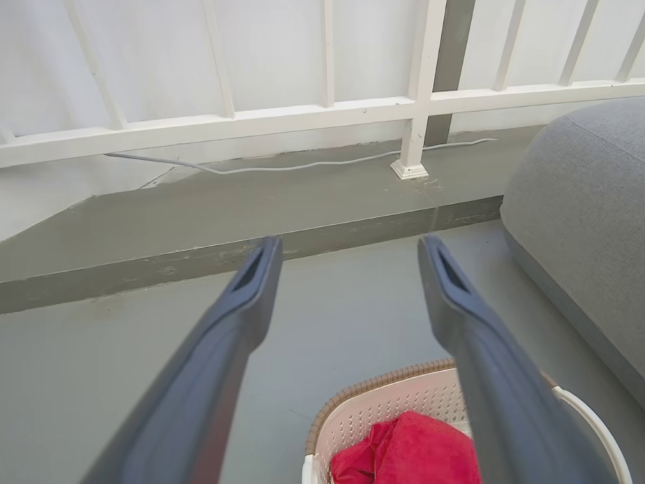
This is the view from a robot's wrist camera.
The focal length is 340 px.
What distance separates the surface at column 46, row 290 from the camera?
Close to 61.2 centimeters.
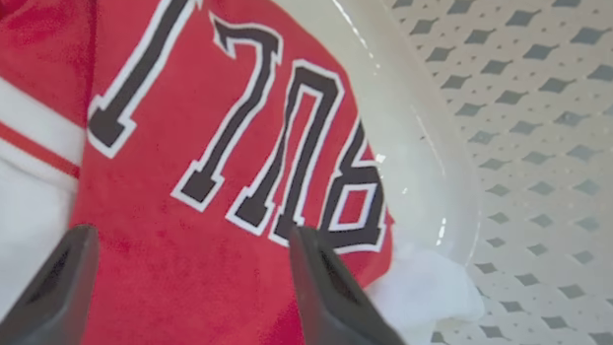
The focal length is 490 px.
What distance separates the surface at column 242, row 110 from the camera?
Close to 13.2 centimeters.
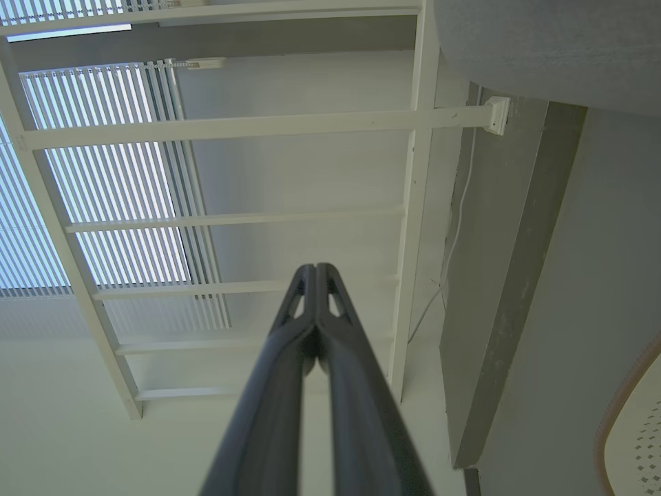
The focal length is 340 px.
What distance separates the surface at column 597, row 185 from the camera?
Close to 57.5 centimeters.
